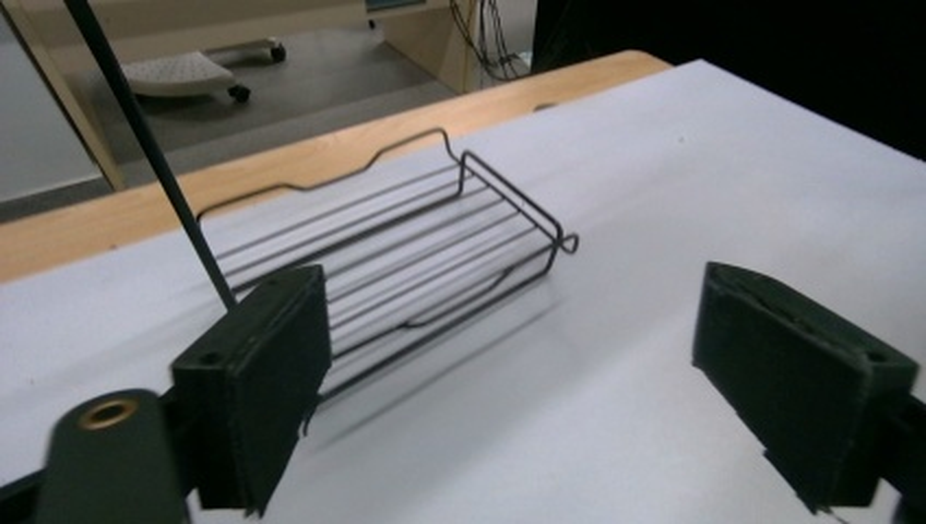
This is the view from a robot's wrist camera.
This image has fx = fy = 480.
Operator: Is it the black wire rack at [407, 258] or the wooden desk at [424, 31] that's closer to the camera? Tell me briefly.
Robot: The black wire rack is closer to the camera.
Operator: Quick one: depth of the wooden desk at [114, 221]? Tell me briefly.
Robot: 14.8 in, roughly.
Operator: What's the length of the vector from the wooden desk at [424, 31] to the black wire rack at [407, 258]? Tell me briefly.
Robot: 67.4 in
